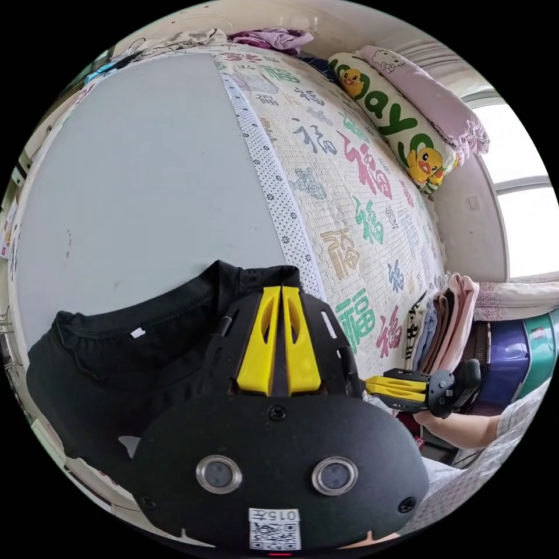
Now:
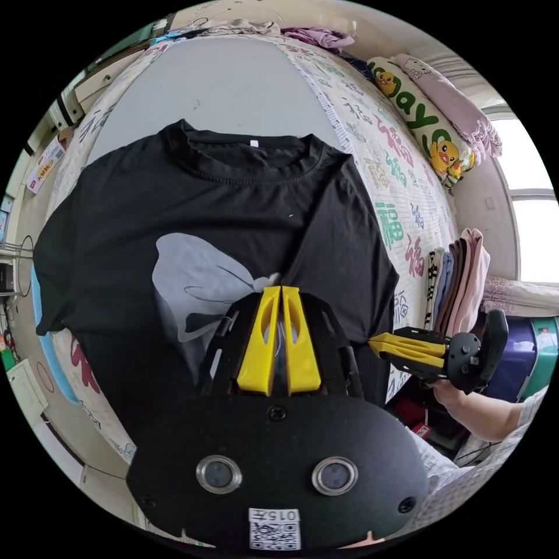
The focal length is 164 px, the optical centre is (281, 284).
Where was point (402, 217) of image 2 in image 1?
[375, 299]
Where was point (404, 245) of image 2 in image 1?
[376, 333]
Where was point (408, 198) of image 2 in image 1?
[385, 260]
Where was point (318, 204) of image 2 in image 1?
hidden
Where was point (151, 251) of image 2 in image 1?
[119, 442]
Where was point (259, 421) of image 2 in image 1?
on the gripper
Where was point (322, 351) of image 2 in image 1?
on the gripper
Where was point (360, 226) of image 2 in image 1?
hidden
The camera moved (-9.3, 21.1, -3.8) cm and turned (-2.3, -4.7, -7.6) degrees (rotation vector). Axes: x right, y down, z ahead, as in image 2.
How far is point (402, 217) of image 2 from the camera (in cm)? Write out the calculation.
Match in image 1: (375, 299)
Lens distortion: too large to triangulate
Estimated depth ≈ 32.3 cm
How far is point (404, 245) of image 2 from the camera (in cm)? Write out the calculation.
Match in image 1: (376, 333)
Lens distortion: too large to triangulate
Estimated depth ≈ 32.6 cm
